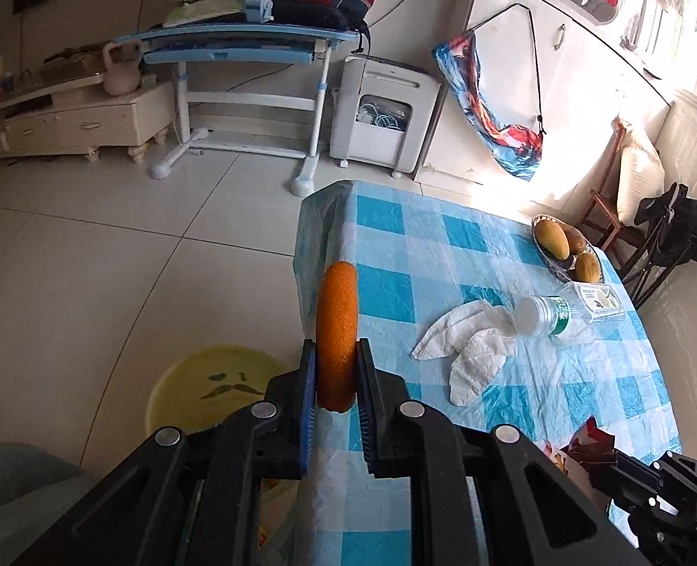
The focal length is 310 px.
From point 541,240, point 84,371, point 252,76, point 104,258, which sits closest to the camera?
point 541,240

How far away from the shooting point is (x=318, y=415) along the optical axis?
0.662 feet

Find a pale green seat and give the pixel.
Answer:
(1, 500)

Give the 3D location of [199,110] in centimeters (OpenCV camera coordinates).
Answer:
(-71.6, -83.3, 123.6)

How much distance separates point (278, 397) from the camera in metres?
0.090

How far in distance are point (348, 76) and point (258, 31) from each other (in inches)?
15.00

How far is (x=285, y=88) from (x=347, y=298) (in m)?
1.341

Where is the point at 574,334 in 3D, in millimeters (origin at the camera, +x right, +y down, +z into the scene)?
(228, 54, 254)

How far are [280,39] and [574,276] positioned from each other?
3.055ft

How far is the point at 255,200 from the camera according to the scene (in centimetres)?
101.1

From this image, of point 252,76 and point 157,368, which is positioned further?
point 252,76

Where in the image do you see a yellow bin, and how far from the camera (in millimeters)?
[216,388], 457 millimeters

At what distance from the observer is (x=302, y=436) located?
7.5 centimetres

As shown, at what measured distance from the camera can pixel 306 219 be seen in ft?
1.659

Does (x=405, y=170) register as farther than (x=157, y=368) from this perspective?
Yes

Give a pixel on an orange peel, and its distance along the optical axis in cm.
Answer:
(337, 322), 12.2 cm

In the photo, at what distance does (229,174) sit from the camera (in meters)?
1.091

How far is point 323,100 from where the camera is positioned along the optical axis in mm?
1025

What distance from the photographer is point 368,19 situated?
3.072 feet

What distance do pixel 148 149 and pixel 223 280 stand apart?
2.982ft
